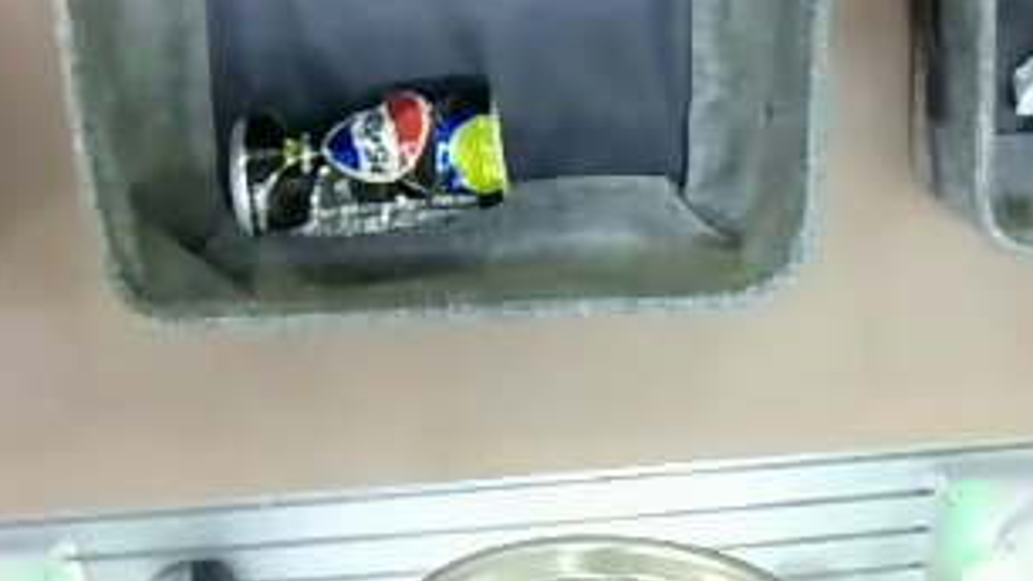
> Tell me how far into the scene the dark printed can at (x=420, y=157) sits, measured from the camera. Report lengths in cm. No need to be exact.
Roughly 48 cm from the viewpoint.
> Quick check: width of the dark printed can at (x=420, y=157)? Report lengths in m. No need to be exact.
Just about 0.05 m.
